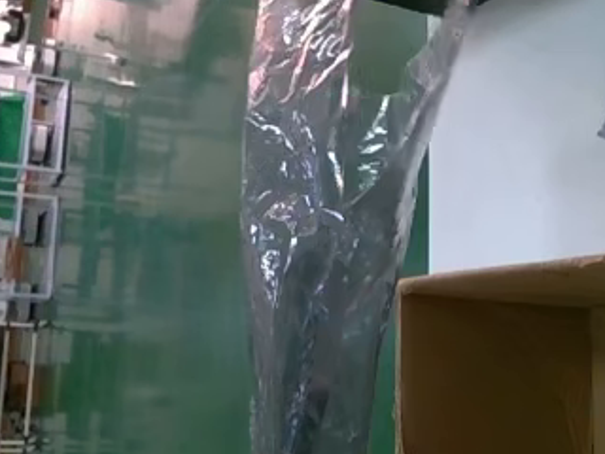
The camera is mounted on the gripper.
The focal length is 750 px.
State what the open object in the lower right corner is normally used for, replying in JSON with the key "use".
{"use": "holding, storing or shipping items"}
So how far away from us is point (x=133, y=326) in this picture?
That's 4.26 meters.
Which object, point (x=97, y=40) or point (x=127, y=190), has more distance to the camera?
Looks like point (x=97, y=40).
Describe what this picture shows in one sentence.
A crinkled, clear plastic bag or sheet hangs over a shiny green floor, with an open brown cardboard box at the lower right, a pale surface above it, and blurry framed structures along the left edge.
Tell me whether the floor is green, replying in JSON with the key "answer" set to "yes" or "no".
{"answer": "yes"}
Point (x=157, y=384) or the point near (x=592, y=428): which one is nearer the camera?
the point near (x=592, y=428)
